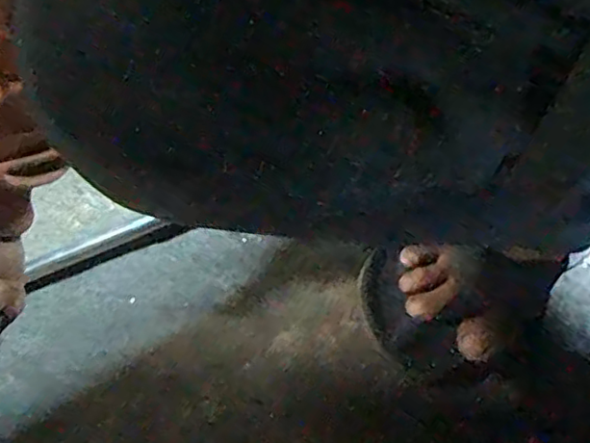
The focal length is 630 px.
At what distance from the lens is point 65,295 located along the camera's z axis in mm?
462

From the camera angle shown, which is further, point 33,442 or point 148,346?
point 148,346

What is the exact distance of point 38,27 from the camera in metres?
0.324

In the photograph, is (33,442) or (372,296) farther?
(372,296)

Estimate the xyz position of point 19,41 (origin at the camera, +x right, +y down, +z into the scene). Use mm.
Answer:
(-147, -97, 325)

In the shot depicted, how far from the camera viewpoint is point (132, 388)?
1.421 ft

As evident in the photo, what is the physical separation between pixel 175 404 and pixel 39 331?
11.6 centimetres

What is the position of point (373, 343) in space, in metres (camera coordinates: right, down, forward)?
(0.057, 0.091, 0.477)

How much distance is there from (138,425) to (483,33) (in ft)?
1.080

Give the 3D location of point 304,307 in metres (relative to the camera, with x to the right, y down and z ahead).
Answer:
(0.006, 0.066, 0.483)

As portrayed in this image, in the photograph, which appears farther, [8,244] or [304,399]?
[304,399]

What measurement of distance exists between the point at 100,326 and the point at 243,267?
119 millimetres

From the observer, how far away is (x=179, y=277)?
1.589 feet

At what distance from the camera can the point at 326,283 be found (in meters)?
0.489

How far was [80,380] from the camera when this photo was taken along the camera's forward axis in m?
0.430

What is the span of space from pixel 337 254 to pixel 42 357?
0.770 ft

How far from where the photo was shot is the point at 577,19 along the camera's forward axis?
36.3 cm

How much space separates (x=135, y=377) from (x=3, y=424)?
0.315ft

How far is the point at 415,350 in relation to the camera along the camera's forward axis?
47.3 centimetres

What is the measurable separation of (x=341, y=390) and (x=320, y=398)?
1.6 centimetres

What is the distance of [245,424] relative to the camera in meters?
0.449
